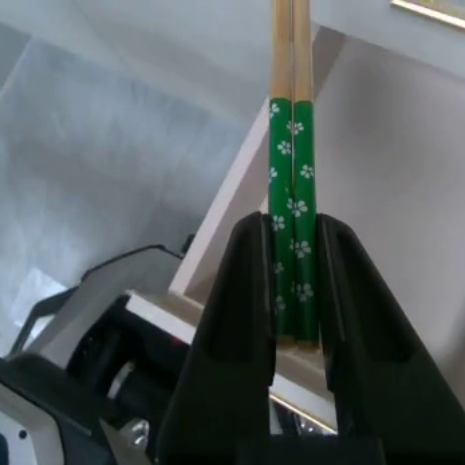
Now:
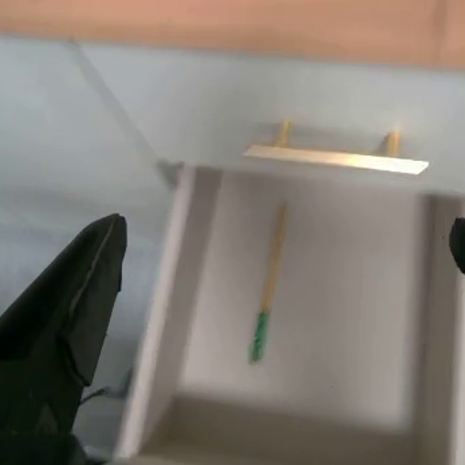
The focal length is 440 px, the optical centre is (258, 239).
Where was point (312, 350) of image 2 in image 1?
[375, 261]
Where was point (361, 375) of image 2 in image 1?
[416, 299]
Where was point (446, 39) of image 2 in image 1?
out of view
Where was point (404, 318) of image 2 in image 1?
out of view
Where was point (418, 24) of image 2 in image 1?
out of view
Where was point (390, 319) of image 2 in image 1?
out of view
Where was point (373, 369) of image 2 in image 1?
[431, 297]
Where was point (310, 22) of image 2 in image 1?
out of view
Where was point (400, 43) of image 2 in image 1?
out of view
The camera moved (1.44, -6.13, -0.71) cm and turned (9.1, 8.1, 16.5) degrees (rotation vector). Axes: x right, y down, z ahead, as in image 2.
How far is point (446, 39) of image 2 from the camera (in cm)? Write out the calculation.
Same point in image 1: out of view, so can't triangulate
Depth ≈ 24.6 cm
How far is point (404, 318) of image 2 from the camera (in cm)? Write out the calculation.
Same point in image 1: out of view, so can't triangulate
Depth ≈ 56.8 cm
